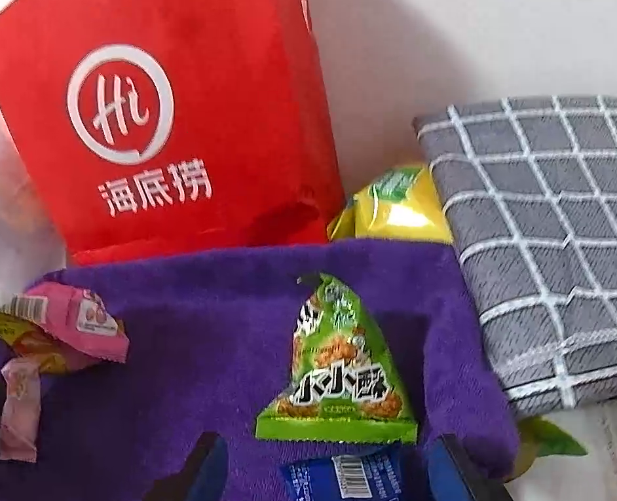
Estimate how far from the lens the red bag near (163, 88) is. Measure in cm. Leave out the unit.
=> 22.0
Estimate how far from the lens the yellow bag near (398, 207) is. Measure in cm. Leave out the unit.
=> 26.1
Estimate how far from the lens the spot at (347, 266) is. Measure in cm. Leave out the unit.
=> 24.8
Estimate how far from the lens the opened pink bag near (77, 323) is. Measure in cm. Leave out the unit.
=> 21.9
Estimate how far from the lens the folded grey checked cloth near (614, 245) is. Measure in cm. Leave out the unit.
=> 19.6
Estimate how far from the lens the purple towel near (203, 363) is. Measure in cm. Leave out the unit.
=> 23.0
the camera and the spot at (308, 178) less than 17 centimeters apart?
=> No.
